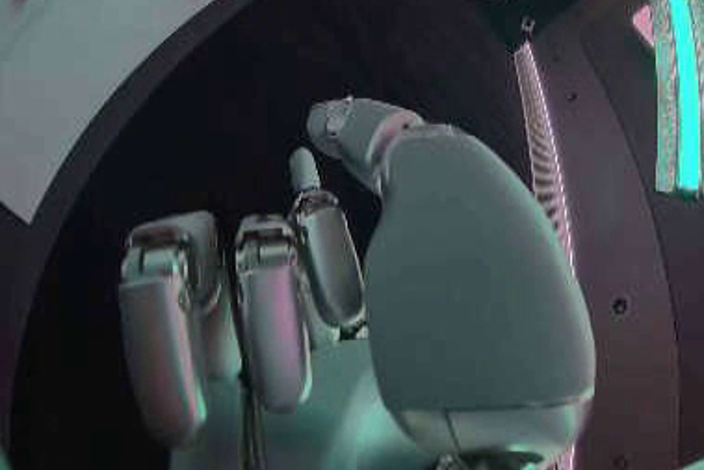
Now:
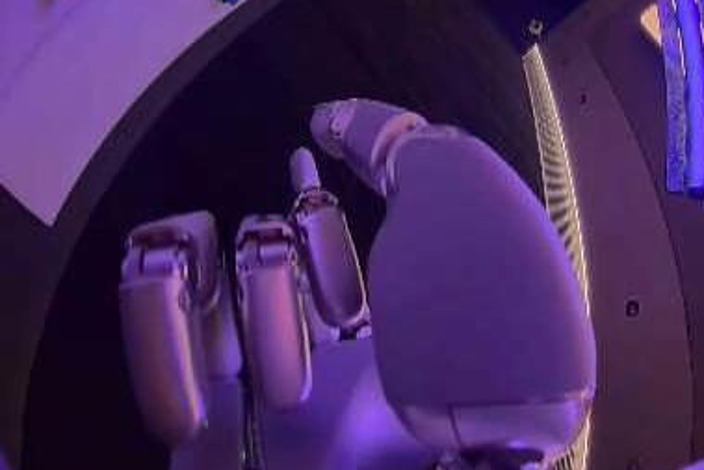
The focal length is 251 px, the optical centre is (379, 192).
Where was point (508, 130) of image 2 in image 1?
[497, 127]
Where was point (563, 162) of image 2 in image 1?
[552, 158]
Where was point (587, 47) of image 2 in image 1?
[578, 46]
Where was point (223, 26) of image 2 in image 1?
[203, 17]
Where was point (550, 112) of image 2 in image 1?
[540, 111]
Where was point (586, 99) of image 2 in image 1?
[576, 98]
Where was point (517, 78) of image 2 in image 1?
[508, 77]
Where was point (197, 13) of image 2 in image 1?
[176, 4]
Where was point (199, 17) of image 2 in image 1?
[178, 8]
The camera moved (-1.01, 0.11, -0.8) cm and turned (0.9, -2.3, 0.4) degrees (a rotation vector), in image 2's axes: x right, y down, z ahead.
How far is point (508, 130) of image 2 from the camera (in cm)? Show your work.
Same point in image 1: (497, 127)
Lens distortion: too large to triangulate
Estimated depth ≈ 153.6 cm
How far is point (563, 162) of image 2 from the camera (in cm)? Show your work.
Same point in image 1: (552, 158)
Lens distortion: too large to triangulate
Estimated depth ≈ 151.2 cm
